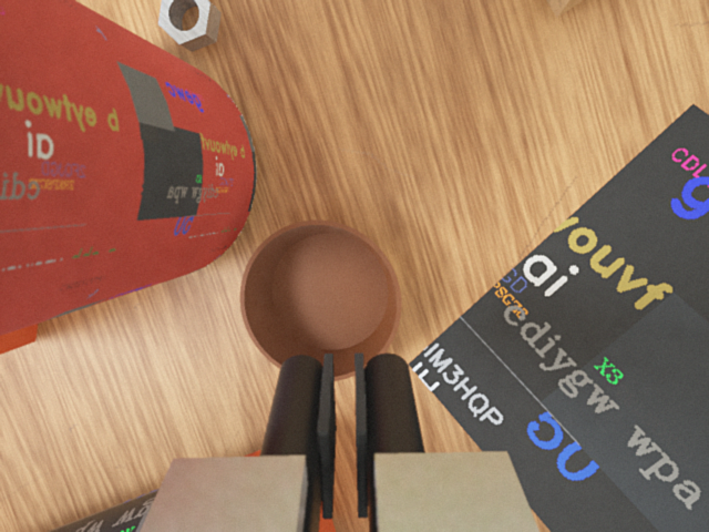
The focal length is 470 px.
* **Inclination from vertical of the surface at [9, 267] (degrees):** 0°
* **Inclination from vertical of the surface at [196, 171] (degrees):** 0°
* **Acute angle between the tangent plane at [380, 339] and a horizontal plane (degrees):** 76°
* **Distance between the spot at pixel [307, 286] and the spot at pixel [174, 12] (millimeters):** 98 mm
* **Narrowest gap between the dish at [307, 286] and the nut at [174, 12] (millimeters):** 66 mm
